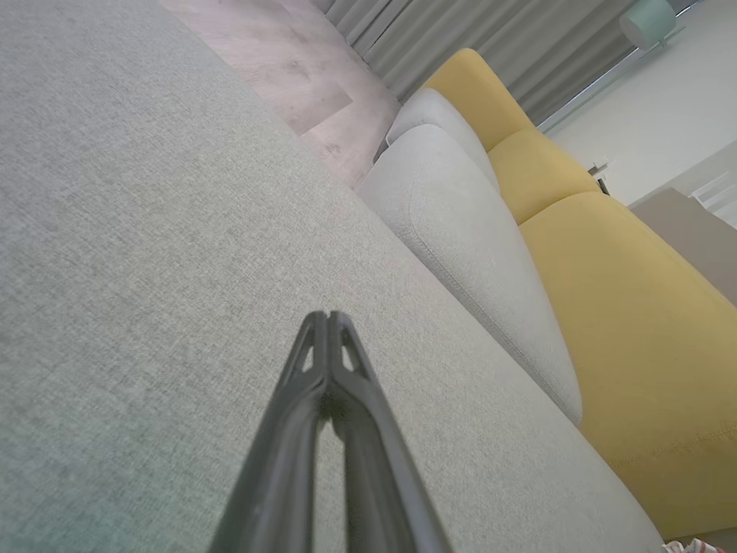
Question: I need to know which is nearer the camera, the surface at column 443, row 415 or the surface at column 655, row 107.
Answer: surface at column 443, row 415

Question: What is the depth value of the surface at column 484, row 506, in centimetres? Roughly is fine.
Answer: 22

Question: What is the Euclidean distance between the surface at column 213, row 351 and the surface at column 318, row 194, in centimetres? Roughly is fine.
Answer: 19

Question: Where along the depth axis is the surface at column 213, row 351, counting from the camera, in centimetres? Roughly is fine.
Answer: 15

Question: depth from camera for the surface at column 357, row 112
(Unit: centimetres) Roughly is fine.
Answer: 208

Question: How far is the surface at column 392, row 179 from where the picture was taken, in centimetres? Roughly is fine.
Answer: 85

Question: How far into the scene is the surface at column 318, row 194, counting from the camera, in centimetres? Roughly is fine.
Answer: 30

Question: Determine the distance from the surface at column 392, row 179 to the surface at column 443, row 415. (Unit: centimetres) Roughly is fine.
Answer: 68

